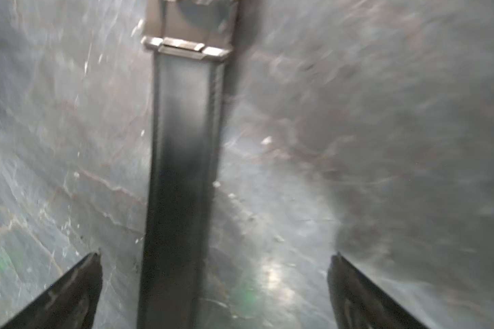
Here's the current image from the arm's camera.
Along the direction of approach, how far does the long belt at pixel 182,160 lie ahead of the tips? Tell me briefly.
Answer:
About 1.5 inches.
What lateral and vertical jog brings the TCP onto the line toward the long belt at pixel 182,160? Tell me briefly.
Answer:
I'd say 0.8 inches left and 0.9 inches up.
